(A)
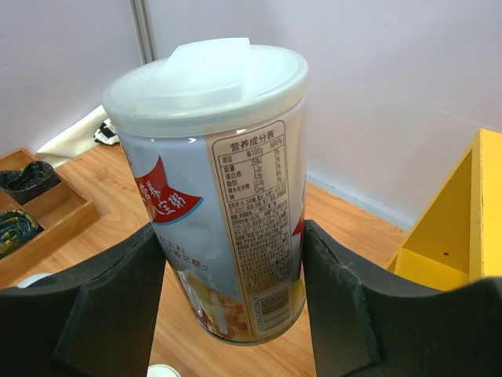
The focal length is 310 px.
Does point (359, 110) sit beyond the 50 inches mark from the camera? no
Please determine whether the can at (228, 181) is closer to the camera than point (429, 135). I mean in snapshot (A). yes
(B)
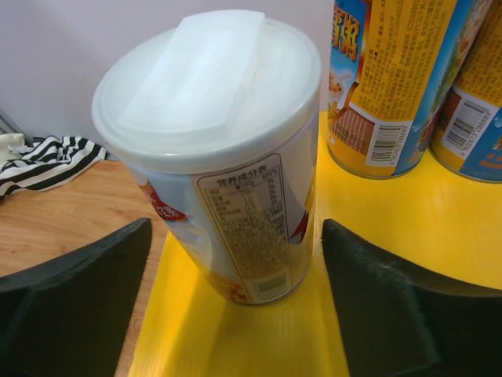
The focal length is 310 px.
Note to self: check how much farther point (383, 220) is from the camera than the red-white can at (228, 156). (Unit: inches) Roughly 4.3 inches farther from the camera.
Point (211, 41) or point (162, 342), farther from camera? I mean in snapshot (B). Point (162, 342), by depth.
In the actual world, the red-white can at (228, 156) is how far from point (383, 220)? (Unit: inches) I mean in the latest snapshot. They're about 5.5 inches apart.
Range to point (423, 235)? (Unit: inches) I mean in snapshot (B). Maybe 6.7 inches.
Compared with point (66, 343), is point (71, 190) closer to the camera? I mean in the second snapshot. no
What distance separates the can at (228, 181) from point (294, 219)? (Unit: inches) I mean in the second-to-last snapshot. 1.4 inches
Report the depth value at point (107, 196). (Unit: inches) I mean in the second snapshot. Roughly 27.2 inches.
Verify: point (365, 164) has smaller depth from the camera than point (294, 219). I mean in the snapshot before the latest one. no
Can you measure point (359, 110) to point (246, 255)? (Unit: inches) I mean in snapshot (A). 20.6 inches or so.
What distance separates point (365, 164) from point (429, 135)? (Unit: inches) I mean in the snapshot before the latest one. Straight line: 5.2 inches.
